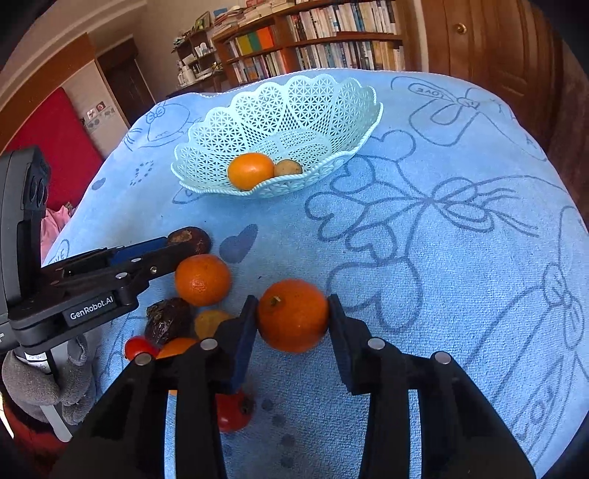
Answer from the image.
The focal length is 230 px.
Can you tell how far the spot at (230, 314) is from the camera, in mm? Answer in JSON.
Answer:
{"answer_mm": 145}
What depth would a depth sensor at the camera report for the spot at (241, 320), in mm? Answer in JSON.
Answer:
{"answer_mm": 95}
closer to camera: the spot at (408, 334) or the spot at (154, 383)? Answer in JSON.
Answer:
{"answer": "spot at (154, 383)"}
